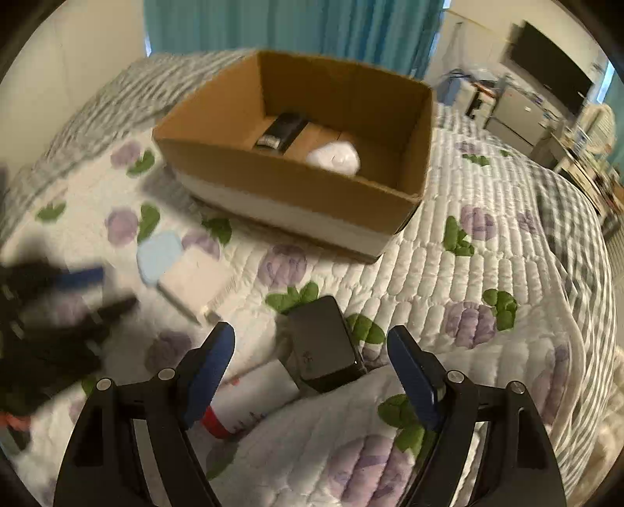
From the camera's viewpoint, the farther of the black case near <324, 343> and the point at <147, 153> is the point at <147, 153>.
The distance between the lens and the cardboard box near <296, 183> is six inches.
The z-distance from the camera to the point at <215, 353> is three inches.
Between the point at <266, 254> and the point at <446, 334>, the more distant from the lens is the point at <266, 254>.
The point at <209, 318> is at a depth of seven inches.
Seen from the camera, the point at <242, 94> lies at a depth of nine inches.
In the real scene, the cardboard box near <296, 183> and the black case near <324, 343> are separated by four inches, point to point.
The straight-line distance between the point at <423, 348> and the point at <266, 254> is six inches.
